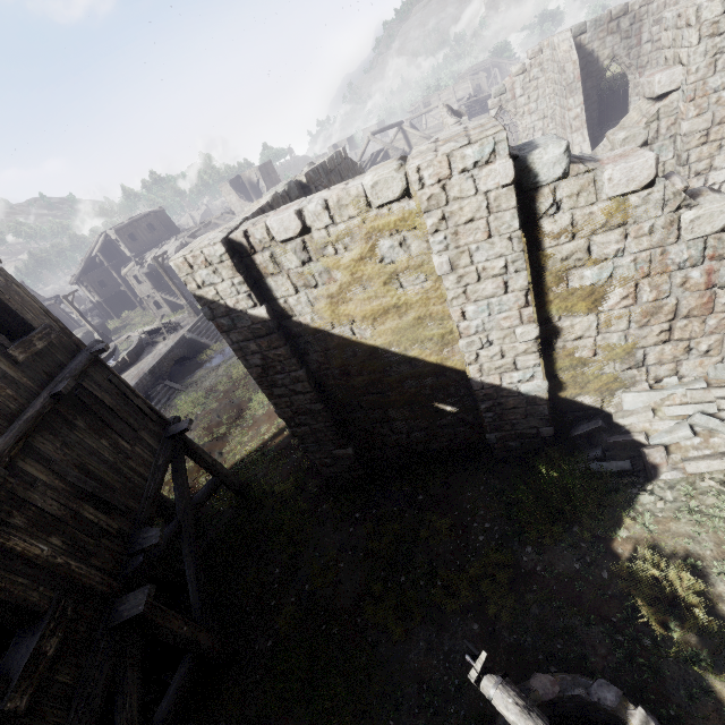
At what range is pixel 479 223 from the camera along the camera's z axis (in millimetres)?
5332

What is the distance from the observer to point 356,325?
7.20 metres

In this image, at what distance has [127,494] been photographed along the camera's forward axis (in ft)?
24.5

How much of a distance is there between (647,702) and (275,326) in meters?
7.73

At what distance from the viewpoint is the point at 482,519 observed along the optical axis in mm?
7633

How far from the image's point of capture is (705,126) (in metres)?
8.02

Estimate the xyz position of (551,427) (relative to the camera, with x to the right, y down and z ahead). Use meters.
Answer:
(3.95, 1.36, 7.59)

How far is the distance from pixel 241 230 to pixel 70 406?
4.95 metres

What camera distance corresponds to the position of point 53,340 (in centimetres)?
770

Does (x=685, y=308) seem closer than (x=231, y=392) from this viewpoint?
Yes

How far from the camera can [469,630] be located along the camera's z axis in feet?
20.4

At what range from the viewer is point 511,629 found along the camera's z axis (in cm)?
587

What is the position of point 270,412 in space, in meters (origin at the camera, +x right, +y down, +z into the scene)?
(-4.27, 2.33, 16.78)

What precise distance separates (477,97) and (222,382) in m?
45.0

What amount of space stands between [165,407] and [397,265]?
1876 cm

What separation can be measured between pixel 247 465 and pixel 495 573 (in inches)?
395

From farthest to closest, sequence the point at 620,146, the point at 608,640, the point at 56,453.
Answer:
1. the point at 620,146
2. the point at 56,453
3. the point at 608,640

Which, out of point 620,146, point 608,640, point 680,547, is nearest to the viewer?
point 608,640

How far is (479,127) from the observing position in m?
5.16

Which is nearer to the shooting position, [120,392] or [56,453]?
[56,453]

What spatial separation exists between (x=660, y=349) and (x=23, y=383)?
11.5 metres

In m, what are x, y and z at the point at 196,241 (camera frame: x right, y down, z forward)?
(-3.30, -2.40, 7.21)
